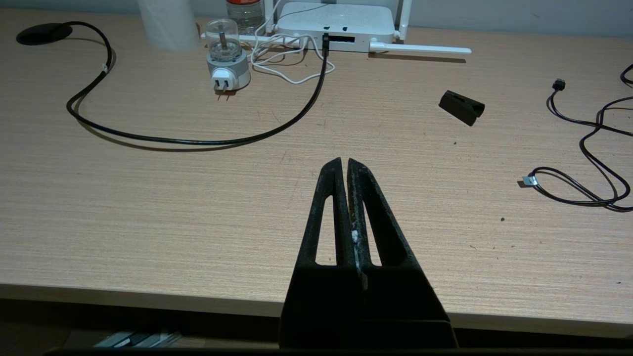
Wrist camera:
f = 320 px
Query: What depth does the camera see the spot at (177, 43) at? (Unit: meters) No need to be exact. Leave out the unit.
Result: 0.55
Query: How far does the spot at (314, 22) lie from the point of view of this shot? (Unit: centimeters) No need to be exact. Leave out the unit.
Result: 55
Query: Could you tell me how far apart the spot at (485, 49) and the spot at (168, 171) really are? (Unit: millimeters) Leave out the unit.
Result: 560
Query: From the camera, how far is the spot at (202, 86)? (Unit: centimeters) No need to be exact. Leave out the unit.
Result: 48
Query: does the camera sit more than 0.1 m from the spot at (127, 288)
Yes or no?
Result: Yes.
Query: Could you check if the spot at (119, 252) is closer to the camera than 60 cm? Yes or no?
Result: Yes.
